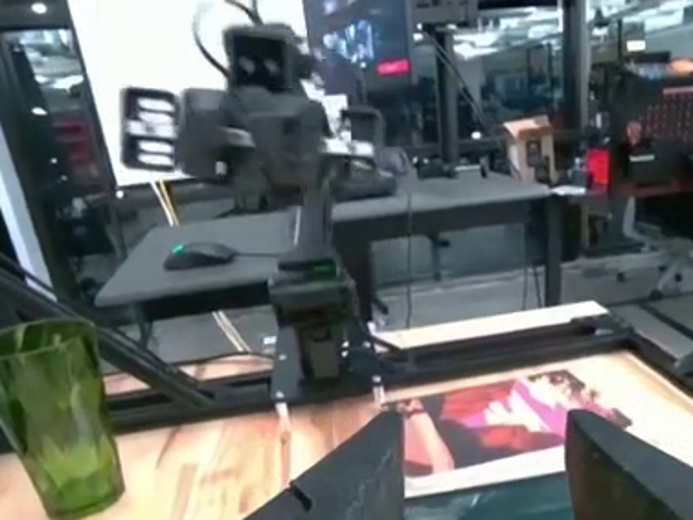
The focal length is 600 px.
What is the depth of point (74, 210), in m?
2.984
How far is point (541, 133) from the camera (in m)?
2.557
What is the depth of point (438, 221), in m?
1.040
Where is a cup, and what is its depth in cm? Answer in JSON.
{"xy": [54, 414], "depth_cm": 47.0}
